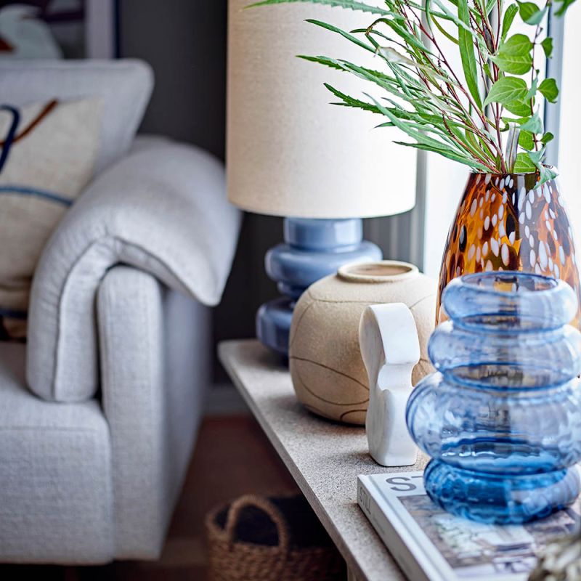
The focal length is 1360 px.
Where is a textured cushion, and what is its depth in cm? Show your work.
Location: (129, 231)
Endpoints: (27, 377), (212, 159)
Apparent span = sqrt((212 - 27)^2 + (377 - 159)^2) = 286 px
True span ≈ 43.3 cm
Distance = focal length * true span / apparent span = 1360 * 43.3 / 286 = 205.9 cm
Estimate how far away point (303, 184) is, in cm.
188.5
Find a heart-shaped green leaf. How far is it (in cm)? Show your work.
Location: (507, 91)
Endpoints: (486, 98), (526, 85)
Apparent span = sqrt((526 - 486)^2 + (98 - 85)^2) = 42 px
True span ≈ 4.7 cm
Distance = focal length * true span / apparent span = 1360 * 4.7 / 42 = 152.2 cm
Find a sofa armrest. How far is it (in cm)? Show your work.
Location: (149, 399)
Endpoints: (147, 556), (151, 277)
Apparent span = sqrt((151 - 147)^2 + (556 - 277)^2) = 279 px
True span ≈ 42.6 cm
Distance = focal length * true span / apparent span = 1360 * 42.6 / 279 = 207.7 cm
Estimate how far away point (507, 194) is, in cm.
160.5
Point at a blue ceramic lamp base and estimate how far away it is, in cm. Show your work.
Location: (307, 267)
Endpoints: (256, 335), (354, 218)
Apparent span = sqrt((354 - 256)^2 + (335 - 218)^2) = 153 px
True span ≈ 23.1 cm
Distance = focal length * true span / apparent span = 1360 * 23.1 / 153 = 205.3 cm
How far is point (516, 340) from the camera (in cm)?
143.3
